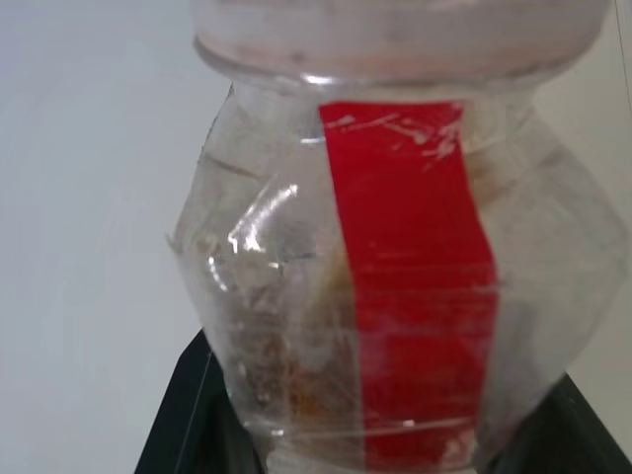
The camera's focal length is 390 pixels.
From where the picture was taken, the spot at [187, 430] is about 0.06 m away.
